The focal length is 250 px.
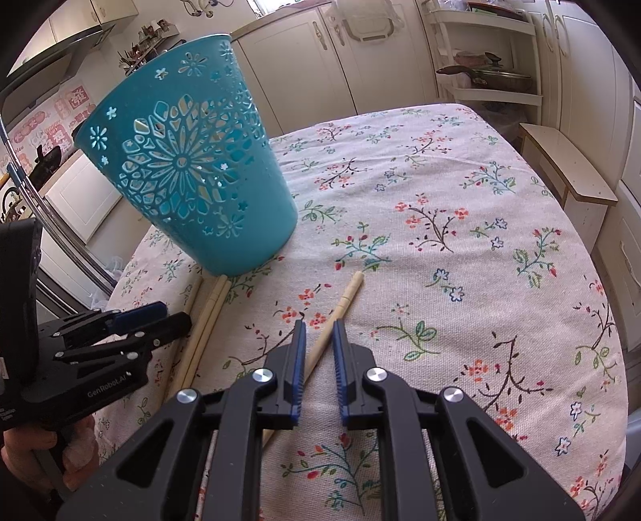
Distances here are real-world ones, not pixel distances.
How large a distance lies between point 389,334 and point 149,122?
0.534ft

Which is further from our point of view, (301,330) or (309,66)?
(309,66)

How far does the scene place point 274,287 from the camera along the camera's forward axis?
0.543 feet

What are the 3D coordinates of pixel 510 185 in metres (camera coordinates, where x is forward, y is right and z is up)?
(0.142, 0.150, 0.065)

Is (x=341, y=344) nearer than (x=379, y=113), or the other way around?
(x=341, y=344)

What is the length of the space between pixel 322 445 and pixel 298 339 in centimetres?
5.3

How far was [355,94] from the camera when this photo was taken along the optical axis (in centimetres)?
84.2

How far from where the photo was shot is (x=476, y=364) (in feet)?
0.298

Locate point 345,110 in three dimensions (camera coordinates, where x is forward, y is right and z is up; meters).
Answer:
(0.916, 0.108, 0.690)

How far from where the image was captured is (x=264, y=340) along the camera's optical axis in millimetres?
142

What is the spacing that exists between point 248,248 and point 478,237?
0.510ft

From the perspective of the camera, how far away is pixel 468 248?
0.130 meters

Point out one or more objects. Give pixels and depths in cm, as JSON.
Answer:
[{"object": "worktop", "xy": [461, 209], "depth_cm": 14.9}, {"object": "teal holder", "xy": [188, 168], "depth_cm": 11.2}]

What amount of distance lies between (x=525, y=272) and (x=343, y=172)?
0.180m

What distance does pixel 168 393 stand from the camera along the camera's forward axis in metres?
0.135

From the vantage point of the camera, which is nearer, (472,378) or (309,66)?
(472,378)

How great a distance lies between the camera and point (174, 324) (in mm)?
152

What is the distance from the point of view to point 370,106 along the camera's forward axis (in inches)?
34.45
